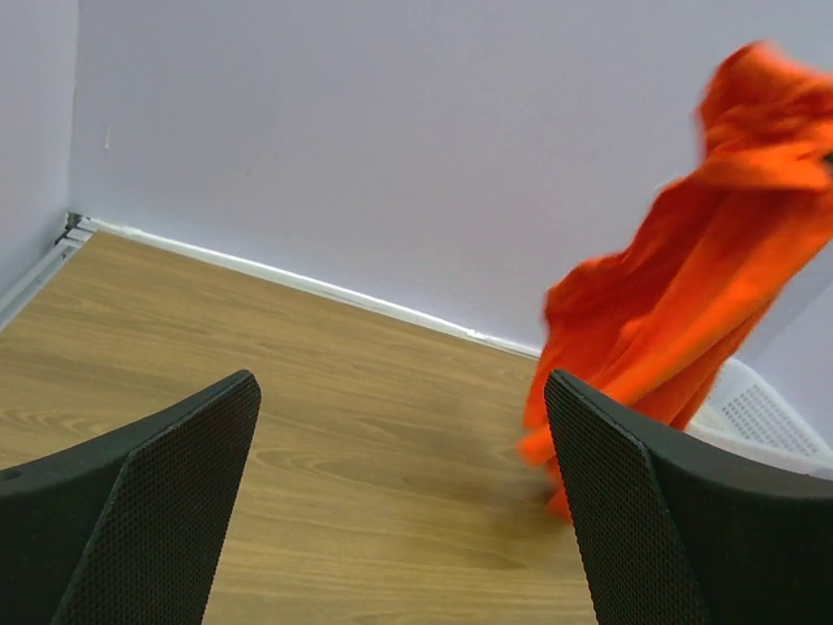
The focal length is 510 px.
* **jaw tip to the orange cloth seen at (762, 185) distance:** 11.4in
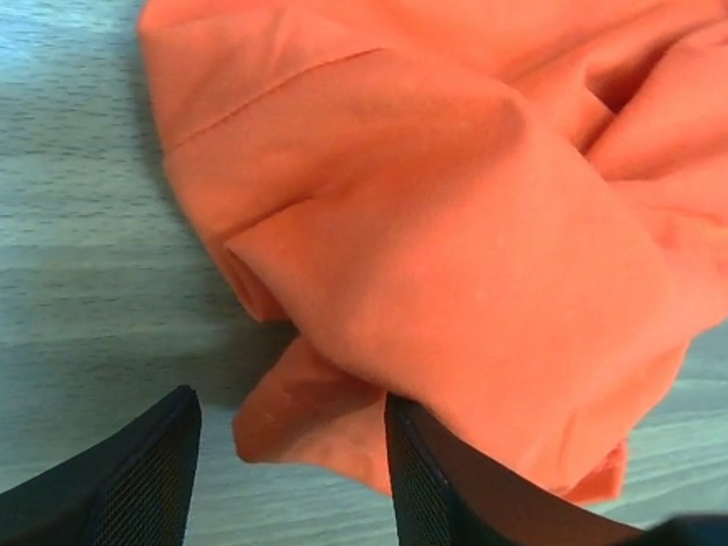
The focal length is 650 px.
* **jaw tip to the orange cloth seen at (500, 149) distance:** 2.7in
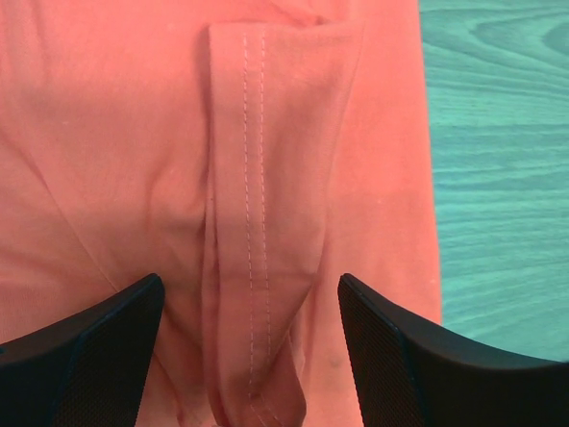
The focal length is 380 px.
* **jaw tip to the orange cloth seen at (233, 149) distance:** 2.0in
